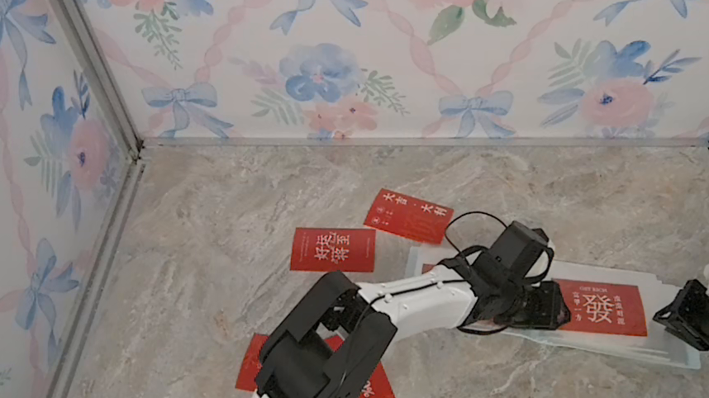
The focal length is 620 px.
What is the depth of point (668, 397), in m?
0.913
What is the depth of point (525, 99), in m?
1.197
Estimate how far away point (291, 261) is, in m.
1.056
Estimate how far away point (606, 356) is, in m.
0.949
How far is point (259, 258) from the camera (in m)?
1.057
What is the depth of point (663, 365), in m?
0.943
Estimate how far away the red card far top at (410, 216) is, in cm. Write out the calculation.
Edges: (373, 206), (448, 227)
Actual size ≈ 14.2 cm
Size in pixels = √((448 - 373)² + (227 - 206)²) = 78 px
Depth = focal length × actual size / size in pixels = 620 × 14.2 / 78 = 112.9 cm
